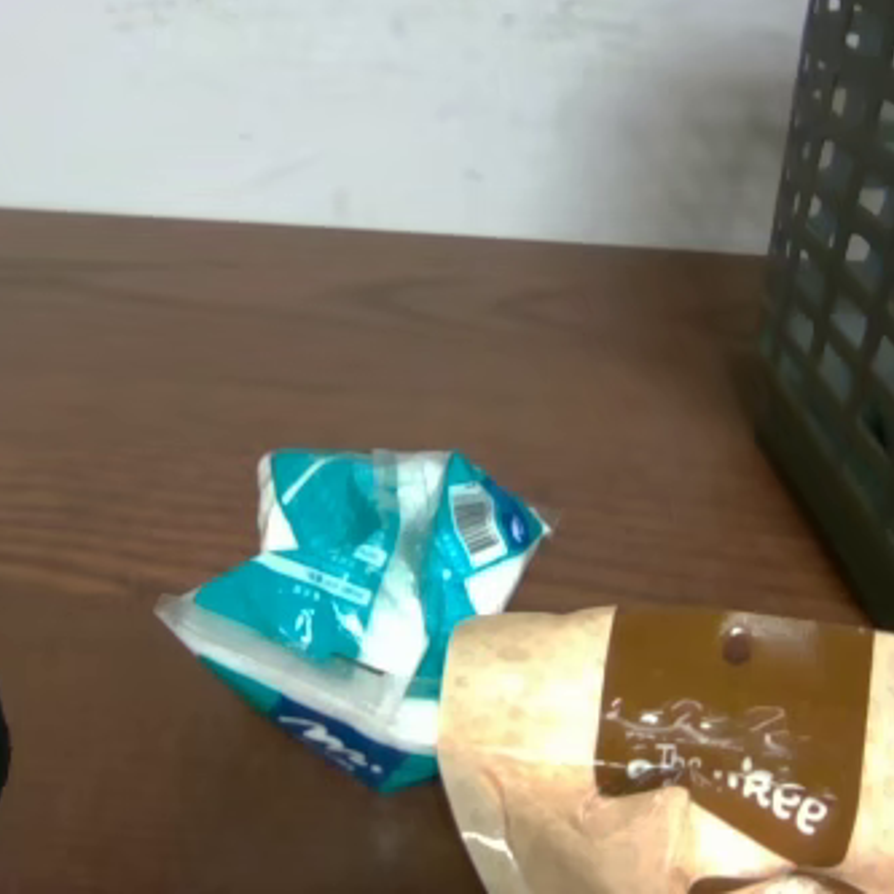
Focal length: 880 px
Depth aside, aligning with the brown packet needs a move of 67 mm to the right and 106 mm down.
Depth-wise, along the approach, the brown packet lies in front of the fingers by 95 mm.
